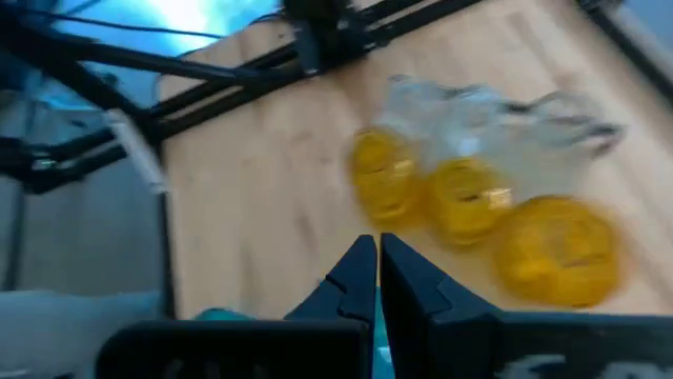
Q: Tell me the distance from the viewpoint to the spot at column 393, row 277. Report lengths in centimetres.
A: roughly 7.9 cm
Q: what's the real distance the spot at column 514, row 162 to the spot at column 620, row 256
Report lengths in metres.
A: roughly 0.084 m
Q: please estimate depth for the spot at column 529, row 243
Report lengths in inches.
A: roughly 7.9 in
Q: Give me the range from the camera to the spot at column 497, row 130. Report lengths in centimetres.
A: roughly 25.2 cm
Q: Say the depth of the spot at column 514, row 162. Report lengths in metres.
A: roughly 0.242 m
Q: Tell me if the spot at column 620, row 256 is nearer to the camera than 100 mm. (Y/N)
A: N
